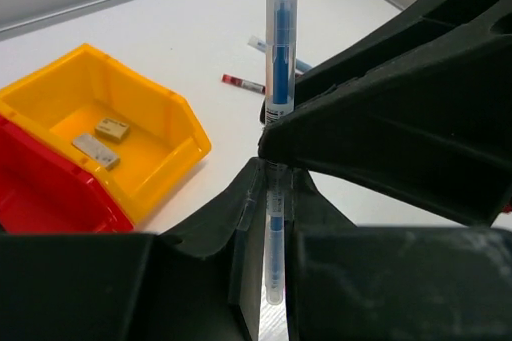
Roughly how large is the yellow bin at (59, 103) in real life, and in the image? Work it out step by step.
Actual span ≈ 18.1 cm
Opposite edges: (44, 68), (180, 178)
Apparent span = √((180 − 44)² + (178 − 68)²) = 175 px
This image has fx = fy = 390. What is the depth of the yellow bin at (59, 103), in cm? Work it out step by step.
Distance = focal length × actual span / apparent span = 390 × 18.1 / 175 = 40.3 cm
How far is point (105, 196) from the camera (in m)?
0.339
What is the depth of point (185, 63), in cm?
54.7
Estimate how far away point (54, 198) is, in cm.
37.8
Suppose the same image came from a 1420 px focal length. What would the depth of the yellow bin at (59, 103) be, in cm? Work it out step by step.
Distance = focal length × actual span / apparent span = 1420 × 18.1 / 175 = 146.9 cm
